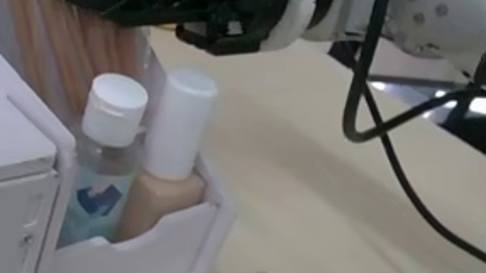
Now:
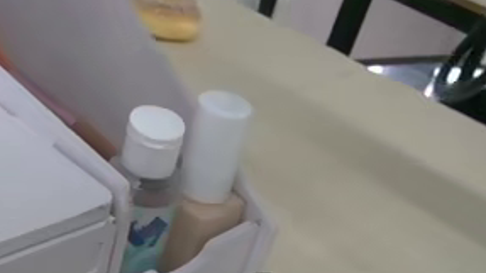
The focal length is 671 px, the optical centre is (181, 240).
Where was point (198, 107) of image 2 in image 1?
[166, 82]
